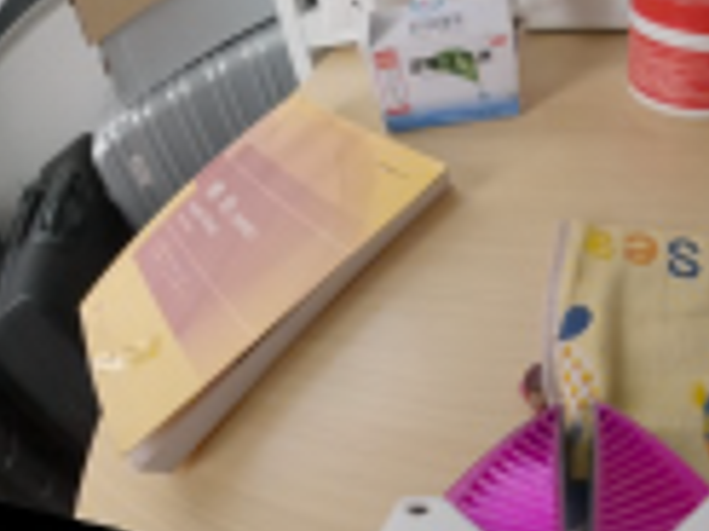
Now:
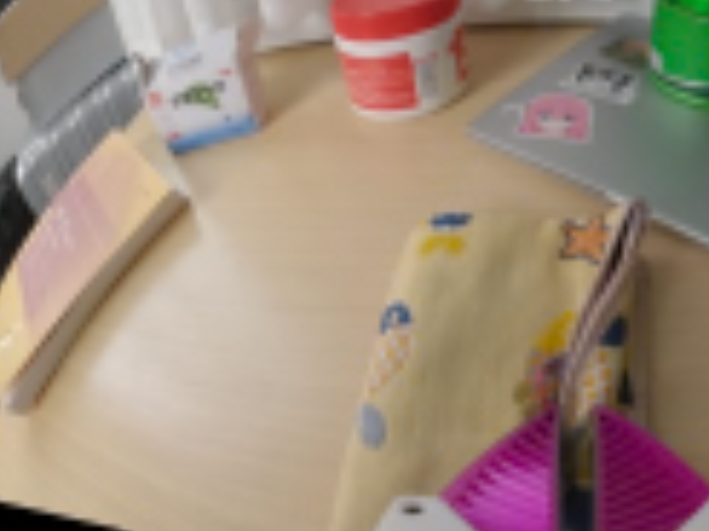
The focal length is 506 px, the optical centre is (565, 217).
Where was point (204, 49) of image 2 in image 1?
[462, 10]
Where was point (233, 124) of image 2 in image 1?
[490, 103]
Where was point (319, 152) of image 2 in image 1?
[622, 146]
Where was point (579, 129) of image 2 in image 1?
out of view
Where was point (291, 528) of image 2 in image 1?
out of view
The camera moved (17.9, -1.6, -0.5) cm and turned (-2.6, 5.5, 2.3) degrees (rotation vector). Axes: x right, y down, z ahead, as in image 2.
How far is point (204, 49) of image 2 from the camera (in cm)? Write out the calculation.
In image 1: (462, 10)
Lens distortion: too large to triangulate
Depth ≈ 29.8 cm
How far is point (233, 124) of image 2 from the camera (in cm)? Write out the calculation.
In image 1: (490, 103)
Lens distortion: too large to triangulate
Depth ≈ 33.5 cm
